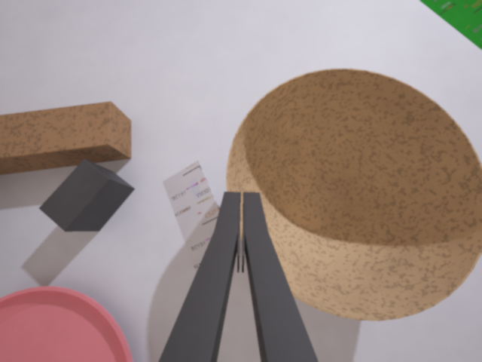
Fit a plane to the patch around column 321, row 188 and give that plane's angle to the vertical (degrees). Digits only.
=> 90
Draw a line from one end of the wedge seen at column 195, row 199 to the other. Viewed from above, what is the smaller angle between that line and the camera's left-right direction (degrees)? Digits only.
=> 66
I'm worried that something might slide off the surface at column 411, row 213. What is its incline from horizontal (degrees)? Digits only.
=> 62
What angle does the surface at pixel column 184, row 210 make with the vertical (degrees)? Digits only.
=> 72
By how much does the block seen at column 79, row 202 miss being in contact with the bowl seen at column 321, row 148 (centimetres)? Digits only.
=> 11.8
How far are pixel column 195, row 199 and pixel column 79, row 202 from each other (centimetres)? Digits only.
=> 10.4
